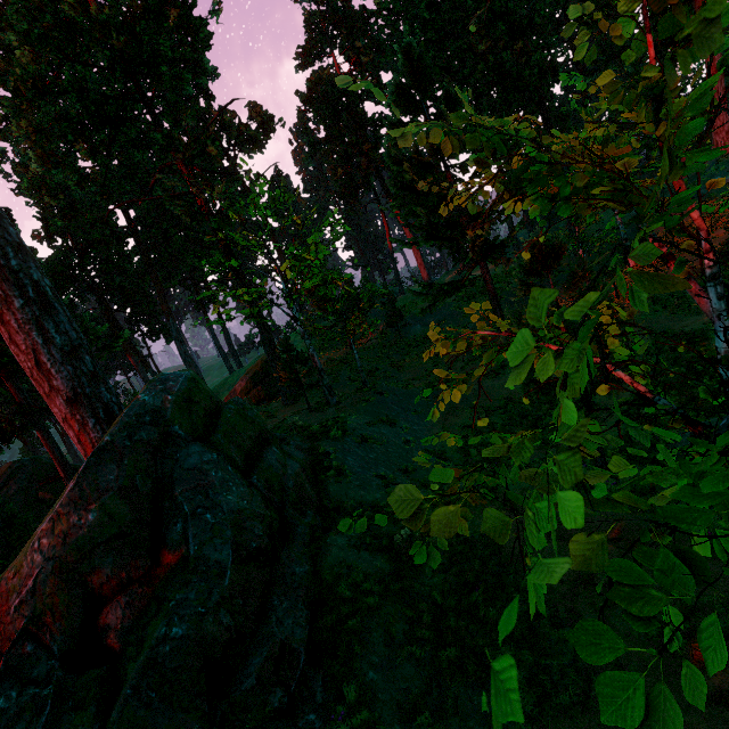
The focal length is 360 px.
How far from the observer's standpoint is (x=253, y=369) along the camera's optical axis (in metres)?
27.0

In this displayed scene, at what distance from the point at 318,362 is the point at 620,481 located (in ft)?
47.5

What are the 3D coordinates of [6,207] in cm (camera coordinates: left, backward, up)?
(3931, -4000, 1719)

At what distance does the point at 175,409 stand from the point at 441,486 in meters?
7.15

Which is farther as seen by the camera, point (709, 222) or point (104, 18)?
point (709, 222)

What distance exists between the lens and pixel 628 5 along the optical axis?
98.6 inches

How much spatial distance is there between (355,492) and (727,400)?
26.6 ft

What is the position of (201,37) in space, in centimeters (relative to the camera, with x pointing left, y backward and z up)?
(727, -1620, 1456)

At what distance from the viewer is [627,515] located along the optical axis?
7457mm

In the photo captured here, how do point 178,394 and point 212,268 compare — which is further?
point 212,268

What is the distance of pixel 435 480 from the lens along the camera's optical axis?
62.6 inches

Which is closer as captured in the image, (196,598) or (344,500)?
(196,598)

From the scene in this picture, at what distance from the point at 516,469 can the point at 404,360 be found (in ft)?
80.1

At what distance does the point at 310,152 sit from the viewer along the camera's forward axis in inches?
1640

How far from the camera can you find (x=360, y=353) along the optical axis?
29.5m

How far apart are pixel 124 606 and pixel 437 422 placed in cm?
1337

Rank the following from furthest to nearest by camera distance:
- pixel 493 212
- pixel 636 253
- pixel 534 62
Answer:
pixel 534 62 > pixel 493 212 > pixel 636 253

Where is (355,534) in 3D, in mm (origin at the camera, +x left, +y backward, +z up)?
(194, -8281, -3869)

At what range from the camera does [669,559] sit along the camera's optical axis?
134 centimetres

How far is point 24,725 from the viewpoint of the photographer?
14.4 ft

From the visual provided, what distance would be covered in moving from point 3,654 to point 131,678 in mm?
2131

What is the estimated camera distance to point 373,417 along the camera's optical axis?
51.3 feet

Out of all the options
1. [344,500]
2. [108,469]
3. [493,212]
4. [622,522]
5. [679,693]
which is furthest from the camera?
[493,212]
